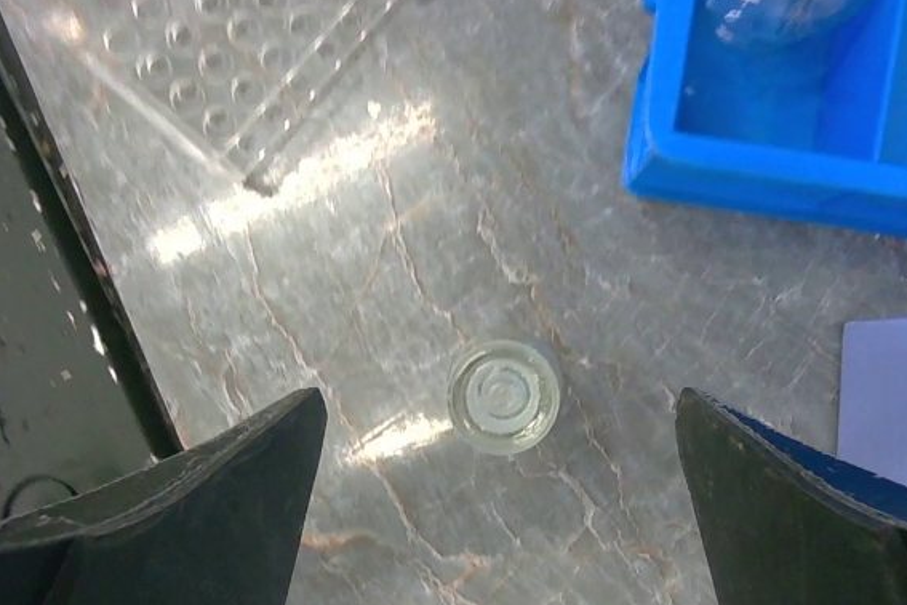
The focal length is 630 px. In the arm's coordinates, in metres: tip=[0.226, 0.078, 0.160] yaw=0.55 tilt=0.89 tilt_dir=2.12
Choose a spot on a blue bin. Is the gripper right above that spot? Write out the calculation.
Blue bin: pixel (901, 146)
Where the gripper would land: (499, 391)
Offset right in the image ≈ 0.187 m
Offset up in the image ≈ 0.107 m
Image right, in the arm's axes = (cos(yaw), sin(yaw)) = (cos(0.55), sin(0.55)) = (0.853, 0.523)
Image up, in the arm's axes = (-sin(yaw), cos(yaw)) = (-0.523, 0.853)
Move = offset right * image right + offset up * image up = 0.187 * (0.853, 0.523) + 0.107 * (-0.523, 0.853) = (0.104, 0.189) m
Target = tip + move = (0.226, 0.078) + (0.104, 0.189) = (0.330, 0.267) m
Length of the move = sqrt(0.104^2 + 0.189^2) = 0.216 m
Lined up (within 0.02 m)? 0.216 >= 0.02, so no
